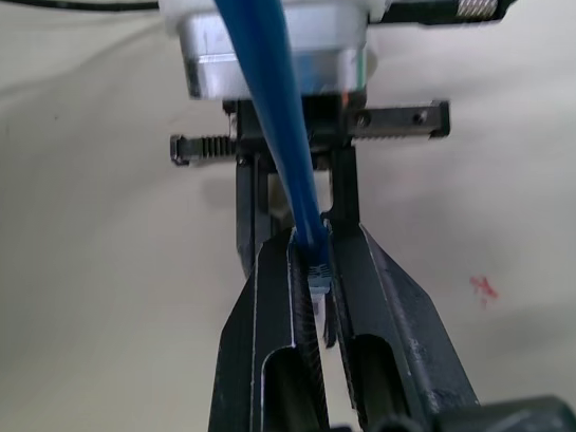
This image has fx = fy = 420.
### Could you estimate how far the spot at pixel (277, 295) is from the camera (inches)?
2.9 inches.

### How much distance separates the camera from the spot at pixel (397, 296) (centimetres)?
7.0 centimetres.

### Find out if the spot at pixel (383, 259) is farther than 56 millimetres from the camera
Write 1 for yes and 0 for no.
1

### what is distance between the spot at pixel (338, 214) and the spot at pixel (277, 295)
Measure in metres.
0.087 metres.

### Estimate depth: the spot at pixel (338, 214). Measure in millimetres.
156 millimetres.

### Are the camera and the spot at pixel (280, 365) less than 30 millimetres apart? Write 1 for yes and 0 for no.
0

